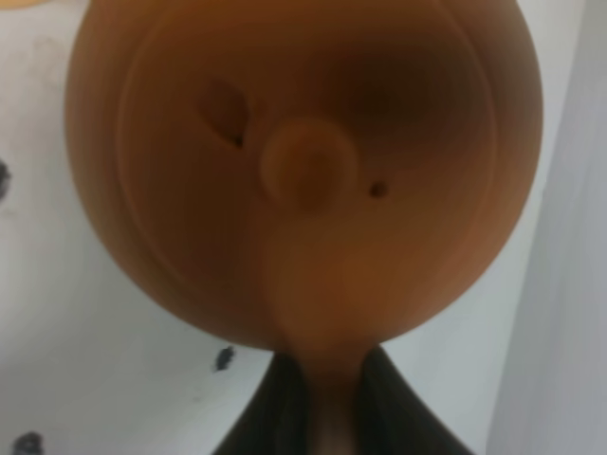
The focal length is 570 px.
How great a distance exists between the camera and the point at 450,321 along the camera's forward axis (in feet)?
1.167

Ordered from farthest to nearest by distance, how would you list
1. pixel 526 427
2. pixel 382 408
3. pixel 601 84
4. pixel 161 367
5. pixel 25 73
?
pixel 526 427
pixel 601 84
pixel 161 367
pixel 25 73
pixel 382 408

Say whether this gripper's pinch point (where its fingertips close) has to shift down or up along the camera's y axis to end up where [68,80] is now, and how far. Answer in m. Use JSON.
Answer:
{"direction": "up", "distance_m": 0.068}

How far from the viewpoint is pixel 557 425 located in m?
0.460

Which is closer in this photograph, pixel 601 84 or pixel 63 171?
pixel 63 171

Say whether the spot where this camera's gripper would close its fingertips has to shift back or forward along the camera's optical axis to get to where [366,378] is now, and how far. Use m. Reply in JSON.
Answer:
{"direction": "back", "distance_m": 0.019}

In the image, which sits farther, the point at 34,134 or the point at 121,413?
the point at 121,413

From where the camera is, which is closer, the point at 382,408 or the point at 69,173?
the point at 382,408

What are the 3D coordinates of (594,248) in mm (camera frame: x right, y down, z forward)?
(210, 12, 415)

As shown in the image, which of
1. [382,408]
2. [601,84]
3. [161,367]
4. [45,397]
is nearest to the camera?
[382,408]

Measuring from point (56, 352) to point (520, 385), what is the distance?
412mm

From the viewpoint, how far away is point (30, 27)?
5.33 inches

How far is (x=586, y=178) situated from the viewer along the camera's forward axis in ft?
1.350

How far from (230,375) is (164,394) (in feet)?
0.098

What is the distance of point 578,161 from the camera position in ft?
1.357

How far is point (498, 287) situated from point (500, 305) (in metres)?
0.019

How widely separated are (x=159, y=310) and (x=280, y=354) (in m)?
0.086

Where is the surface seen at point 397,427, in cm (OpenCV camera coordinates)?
(1.4, 2.9, 8.5)

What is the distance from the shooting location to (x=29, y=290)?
15.4 centimetres

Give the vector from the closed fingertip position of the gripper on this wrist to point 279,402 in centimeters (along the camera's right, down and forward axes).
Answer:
(-0.8, -0.3, -2.7)

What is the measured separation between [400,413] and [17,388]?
11.8 cm

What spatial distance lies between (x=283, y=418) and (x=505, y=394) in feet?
1.436

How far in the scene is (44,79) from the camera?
14.1 cm

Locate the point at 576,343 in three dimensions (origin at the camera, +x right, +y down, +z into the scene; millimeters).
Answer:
(208, 85, 437)

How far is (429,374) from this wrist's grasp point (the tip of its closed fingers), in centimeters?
25.3

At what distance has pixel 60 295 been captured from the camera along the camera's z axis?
160mm

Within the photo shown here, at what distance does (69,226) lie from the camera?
157mm
